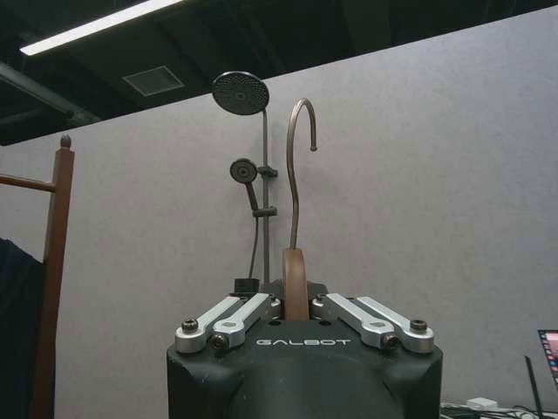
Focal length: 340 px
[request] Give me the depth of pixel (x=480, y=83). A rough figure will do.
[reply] 1.37 m
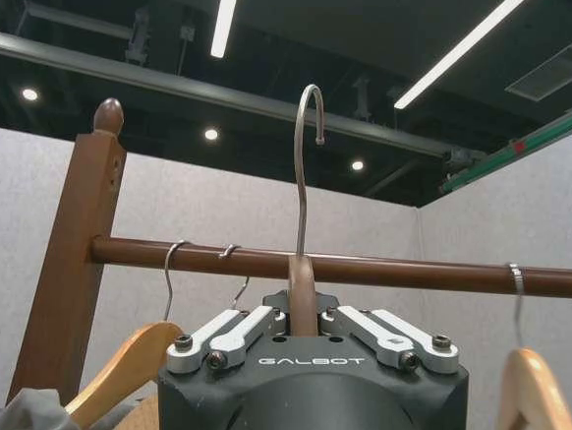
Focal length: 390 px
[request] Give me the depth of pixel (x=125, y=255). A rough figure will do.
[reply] 0.33 m
